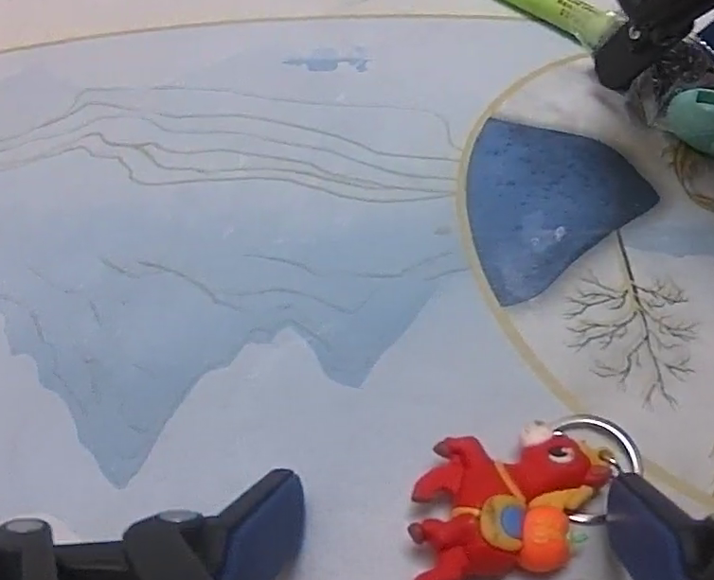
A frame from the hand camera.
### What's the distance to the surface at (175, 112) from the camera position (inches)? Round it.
The camera sees the surface at (175, 112) at a depth of 11 inches.

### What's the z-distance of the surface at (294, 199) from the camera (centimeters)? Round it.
In this image, the depth of the surface at (294, 199) is roughly 24 centimeters.

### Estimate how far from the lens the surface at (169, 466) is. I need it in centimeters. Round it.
The surface at (169, 466) lies at roughly 17 centimeters from the camera.

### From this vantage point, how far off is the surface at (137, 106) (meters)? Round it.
From the lens, the surface at (137, 106) is about 0.28 meters away.

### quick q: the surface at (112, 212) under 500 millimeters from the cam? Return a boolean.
true

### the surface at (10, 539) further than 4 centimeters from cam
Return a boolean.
true

